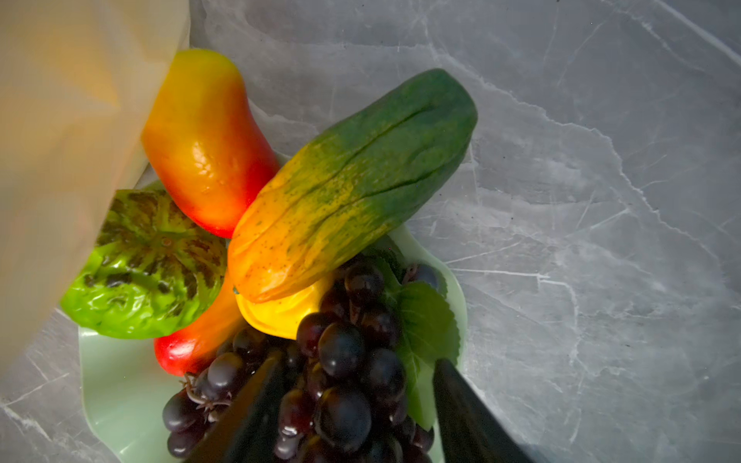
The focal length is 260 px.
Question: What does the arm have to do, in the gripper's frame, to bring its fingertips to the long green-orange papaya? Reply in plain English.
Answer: To land the fingertips on the long green-orange papaya, translate the gripper 0.2 centimeters to the right, 5.9 centimeters up and 3.3 centimeters forward.

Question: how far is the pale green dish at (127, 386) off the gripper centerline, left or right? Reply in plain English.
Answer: To line the gripper up with the pale green dish, it needs to move 14.6 centimeters to the left.

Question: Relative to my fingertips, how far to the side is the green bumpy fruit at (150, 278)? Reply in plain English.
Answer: Lining my fingers up with the green bumpy fruit at (150, 278) takes a sideways move of 8.8 centimeters to the left.

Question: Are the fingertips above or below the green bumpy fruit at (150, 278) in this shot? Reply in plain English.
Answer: In the shot, the fingertips are below the green bumpy fruit at (150, 278).

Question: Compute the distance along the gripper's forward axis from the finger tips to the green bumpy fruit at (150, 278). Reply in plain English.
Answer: The green bumpy fruit at (150, 278) lies ahead of the gripper tips, along the gripper axis, by 2.8 centimeters.

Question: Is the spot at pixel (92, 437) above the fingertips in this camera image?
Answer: No.

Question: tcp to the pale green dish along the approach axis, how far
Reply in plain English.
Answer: For the fingertips to be even with the pale green dish, the arm must advance 4.3 centimeters.

